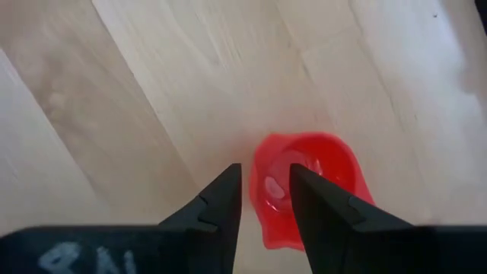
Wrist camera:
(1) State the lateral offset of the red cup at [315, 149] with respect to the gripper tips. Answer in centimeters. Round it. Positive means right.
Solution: +3
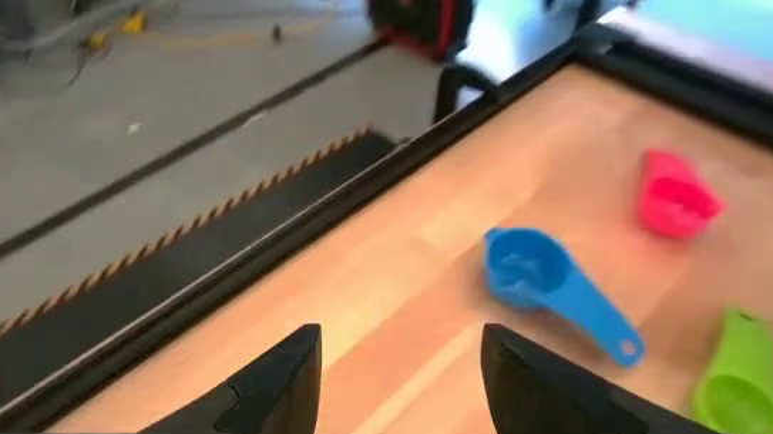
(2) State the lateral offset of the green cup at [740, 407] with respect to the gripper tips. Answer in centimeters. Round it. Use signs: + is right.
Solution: +25
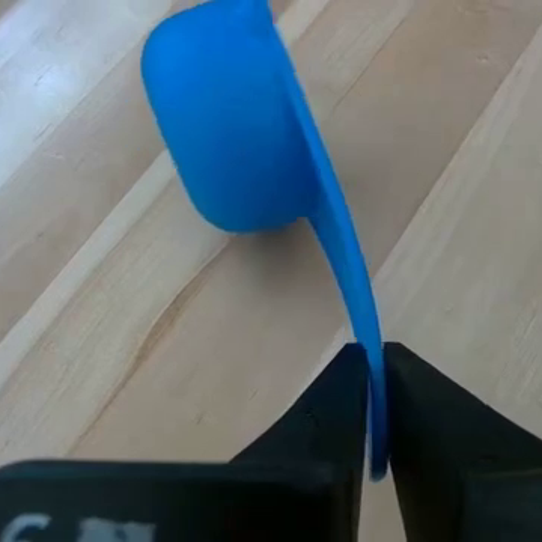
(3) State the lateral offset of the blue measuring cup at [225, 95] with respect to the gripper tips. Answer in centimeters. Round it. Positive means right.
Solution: -4
